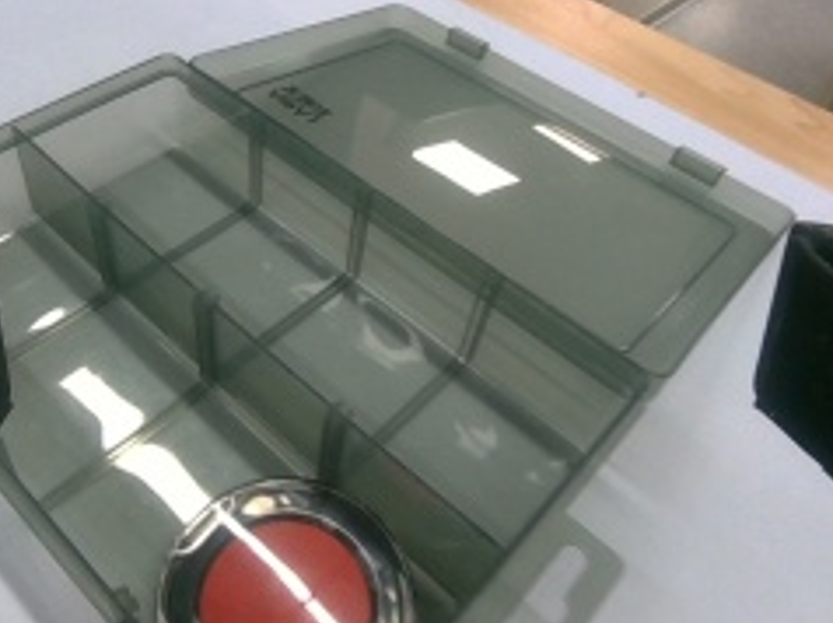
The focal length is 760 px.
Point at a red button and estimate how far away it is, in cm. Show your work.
Pixel: (285, 593)
Endpoints: (201, 602), (369, 602)
Apparent span = 369 - 201 = 168 px
True span ≈ 4.0 cm
Depth = focal length · true span / apparent span = 760 · 4.0 / 168 = 18.1 cm
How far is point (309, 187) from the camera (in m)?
0.258
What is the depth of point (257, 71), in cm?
31.0
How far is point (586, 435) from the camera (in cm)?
22.0
